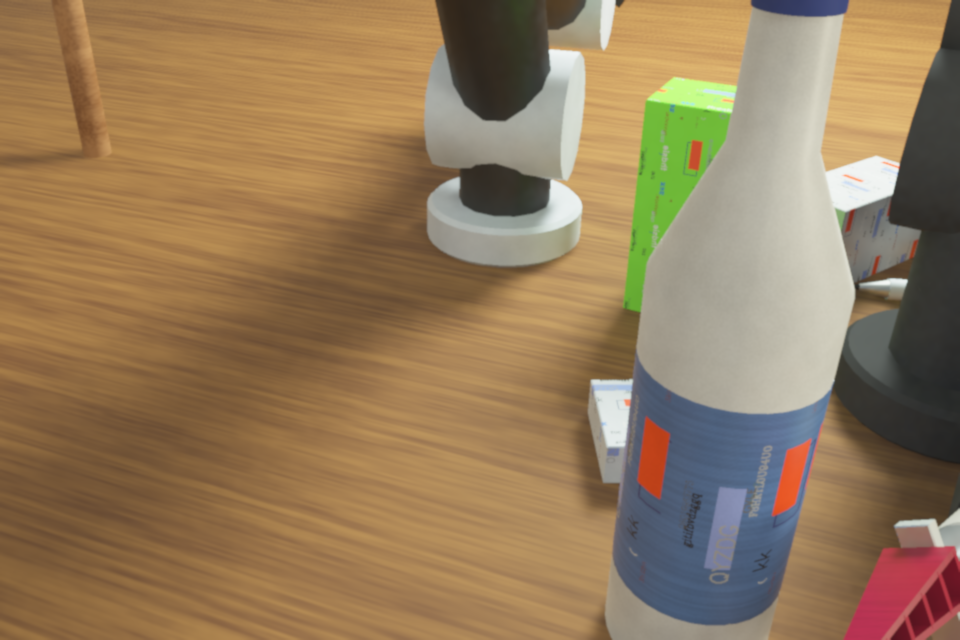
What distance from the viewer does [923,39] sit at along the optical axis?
1.480m

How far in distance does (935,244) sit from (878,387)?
91 millimetres

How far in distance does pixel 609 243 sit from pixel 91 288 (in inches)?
16.83

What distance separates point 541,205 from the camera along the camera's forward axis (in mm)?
771

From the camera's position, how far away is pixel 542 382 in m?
0.612

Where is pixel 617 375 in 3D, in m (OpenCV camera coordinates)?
(0.093, 0.038, 0.620)

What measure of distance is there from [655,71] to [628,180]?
426 millimetres

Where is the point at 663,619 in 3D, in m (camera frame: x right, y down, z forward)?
(0.079, 0.128, 0.392)

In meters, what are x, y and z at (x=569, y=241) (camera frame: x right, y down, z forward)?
(0.075, -0.066, 0.771)

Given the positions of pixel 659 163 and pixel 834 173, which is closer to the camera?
pixel 659 163

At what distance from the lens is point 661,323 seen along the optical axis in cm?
33.6

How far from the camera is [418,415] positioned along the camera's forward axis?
577 mm

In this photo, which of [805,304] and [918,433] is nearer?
[805,304]

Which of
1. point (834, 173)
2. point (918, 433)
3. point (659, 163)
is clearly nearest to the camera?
point (918, 433)

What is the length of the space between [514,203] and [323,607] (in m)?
0.404

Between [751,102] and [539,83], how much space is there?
0.405 meters

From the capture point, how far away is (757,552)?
0.367 meters

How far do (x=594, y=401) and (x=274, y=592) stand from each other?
21.7 cm

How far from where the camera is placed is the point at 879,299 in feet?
2.359

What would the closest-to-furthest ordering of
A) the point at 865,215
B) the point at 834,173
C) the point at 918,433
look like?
the point at 918,433
the point at 865,215
the point at 834,173

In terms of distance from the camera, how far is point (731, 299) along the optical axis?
313 millimetres

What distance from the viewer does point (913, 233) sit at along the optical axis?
76.6 cm

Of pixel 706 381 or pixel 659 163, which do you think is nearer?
pixel 706 381
